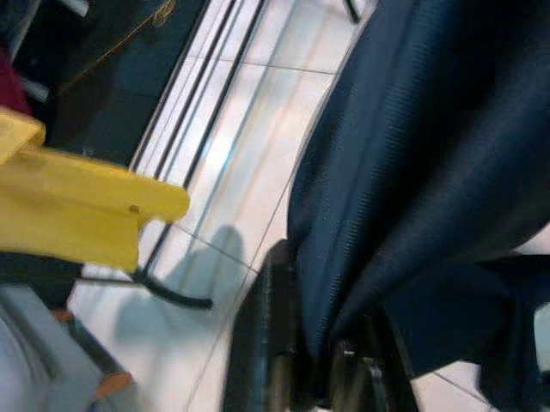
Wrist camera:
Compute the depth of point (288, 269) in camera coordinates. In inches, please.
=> Around 3.0in.
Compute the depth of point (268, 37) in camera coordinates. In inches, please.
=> Around 40.9in.
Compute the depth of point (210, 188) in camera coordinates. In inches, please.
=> Around 40.0in.
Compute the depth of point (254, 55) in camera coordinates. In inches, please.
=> Around 41.3in.
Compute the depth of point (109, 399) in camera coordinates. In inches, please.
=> Around 40.0in.
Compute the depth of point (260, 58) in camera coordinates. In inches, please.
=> Around 40.6in.
